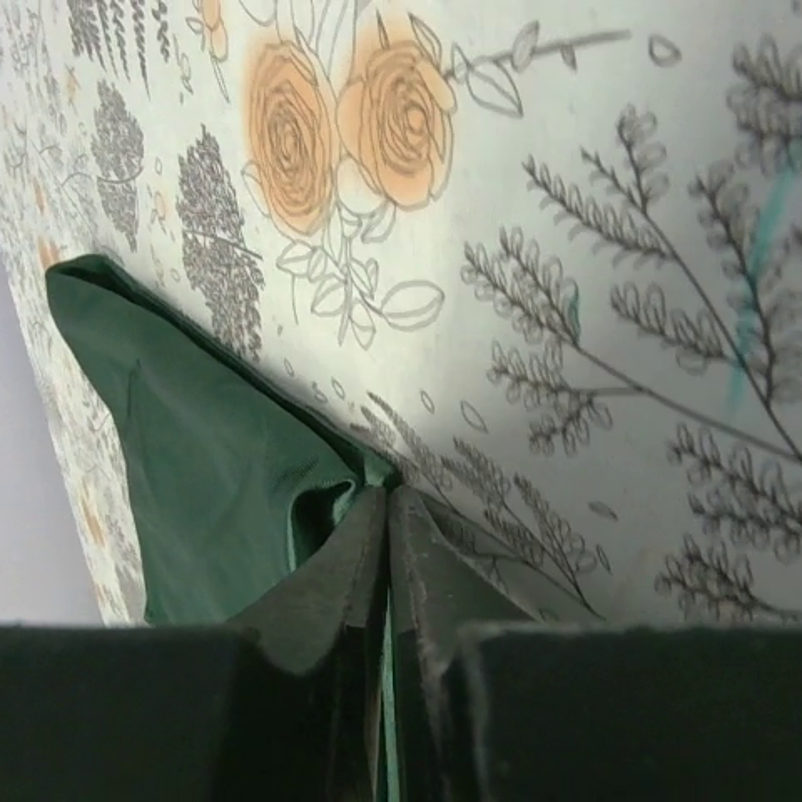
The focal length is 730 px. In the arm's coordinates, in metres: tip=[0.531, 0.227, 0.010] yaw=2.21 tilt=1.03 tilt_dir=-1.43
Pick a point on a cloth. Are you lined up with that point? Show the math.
Cloth: pixel (246, 475)
Where the gripper would land if lowered straight down: (408, 490)
Offset right in the image ≈ -0.062 m
Offset up in the image ≈ -0.023 m (measured parallel to the ground, though from here the point appears above the landing spot)
Image right, in the arm's axes = (cos(yaw), sin(yaw)) = (cos(2.21), sin(2.21)) = (-0.597, 0.803)
Image up, in the arm's axes = (-sin(yaw), cos(yaw)) = (-0.803, -0.597)
Move = offset right × image right + offset up × image up = -0.062 × (-0.597, 0.803) + (-0.023) × (-0.803, -0.597) = (0.055, -0.036) m
Goal = tip + move = (0.531, 0.227) + (0.055, -0.036) = (0.586, 0.191) m
Distance to move = √(0.055² + (-0.036)²) = 0.066 m
Lined up (within 0.02 m)? 0.066 ≥ 0.02, so no
